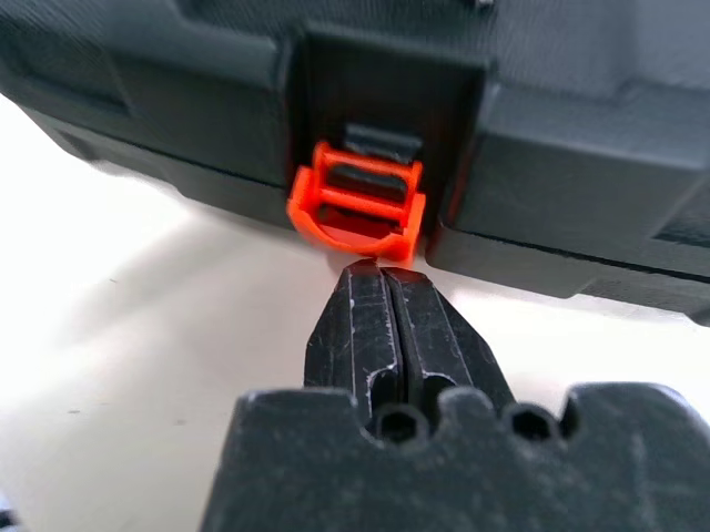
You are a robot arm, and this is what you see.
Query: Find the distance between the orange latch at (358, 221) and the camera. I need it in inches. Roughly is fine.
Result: 4
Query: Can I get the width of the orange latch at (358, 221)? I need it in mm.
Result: 25
